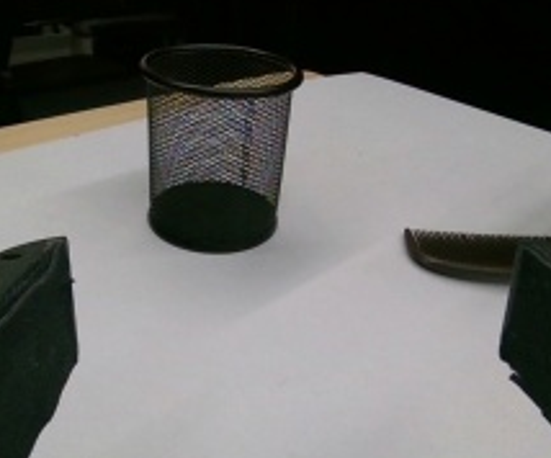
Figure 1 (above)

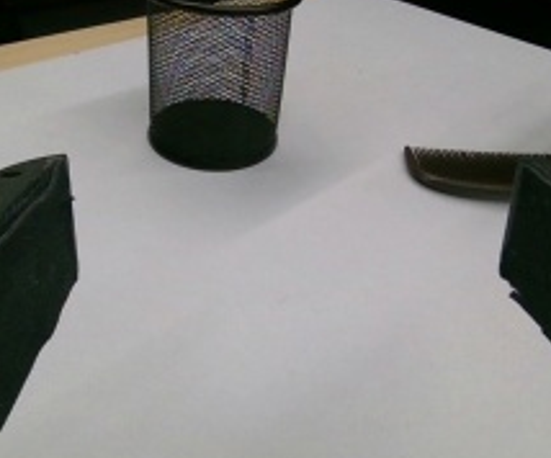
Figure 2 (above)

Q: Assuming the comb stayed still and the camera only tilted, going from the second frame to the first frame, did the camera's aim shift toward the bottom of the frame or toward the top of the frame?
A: toward the top of the frame
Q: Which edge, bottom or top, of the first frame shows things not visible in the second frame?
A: top
